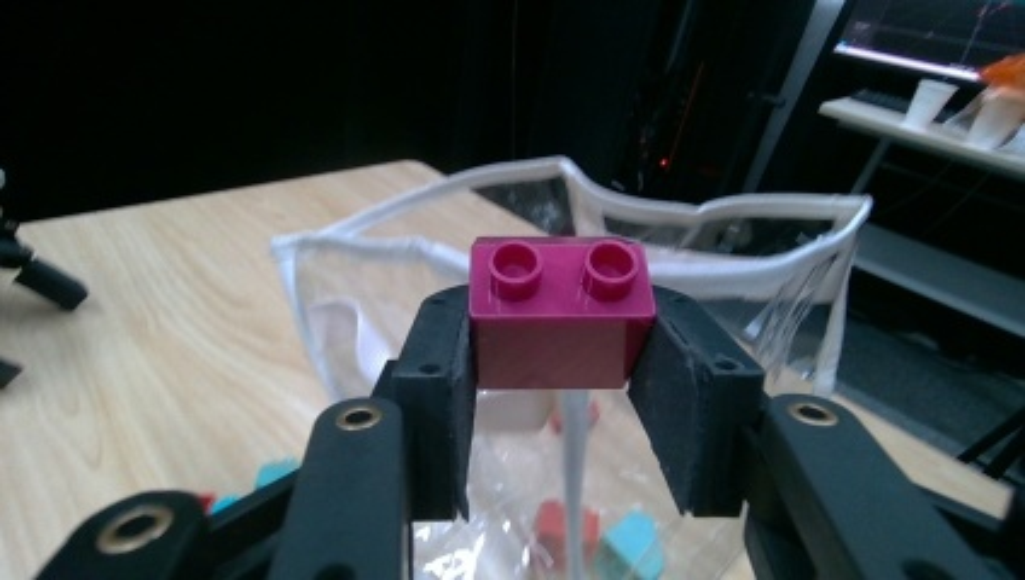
**Which one is more distant from the lens: the cup at 934,90 or the small red plastic building block at 559,288?**
the cup

**How much is the distance from the cup at 934,90 to the small red plastic building block at 559,288?**
~1.568 meters

**How much is the width of the small red plastic building block at 559,288?**
~0.031 meters

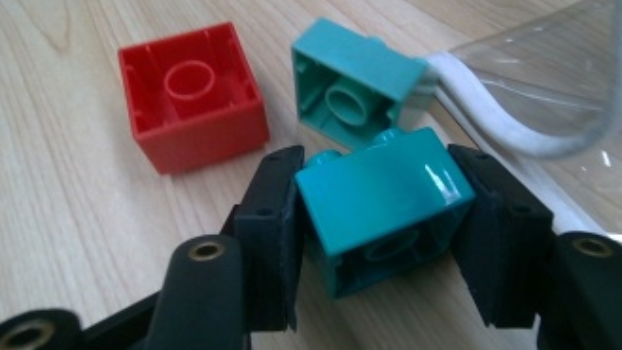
**How much is the width of the turquoise brick at 388,195?**
~0.029 meters

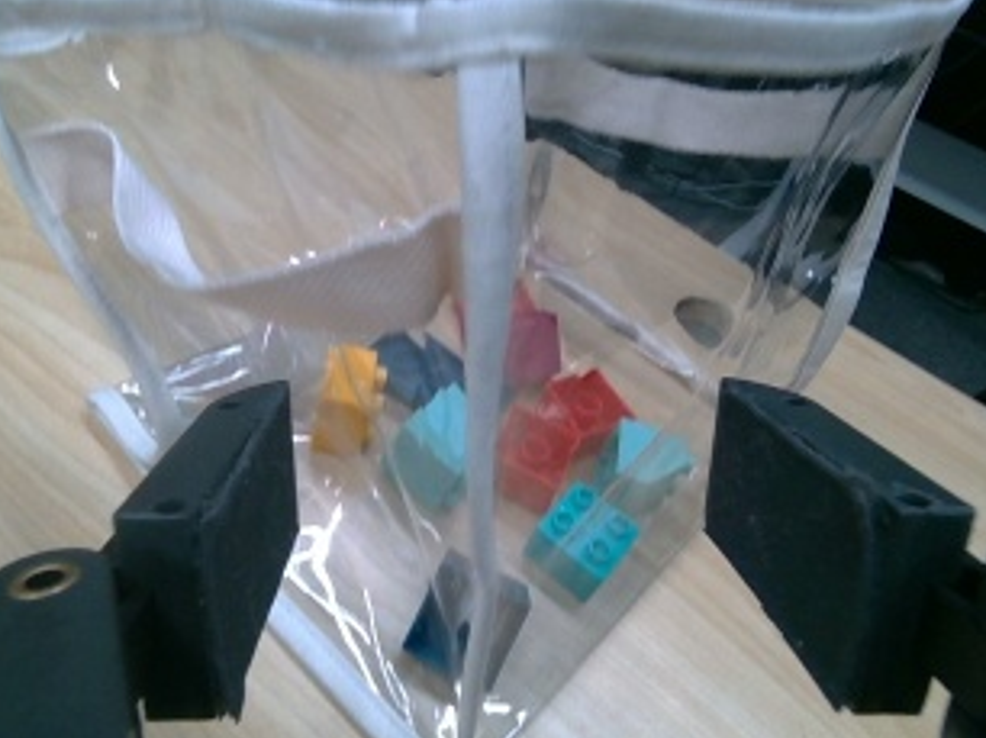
**How much is the width of the small teal plastic brick at 584,536?**
~0.029 meters

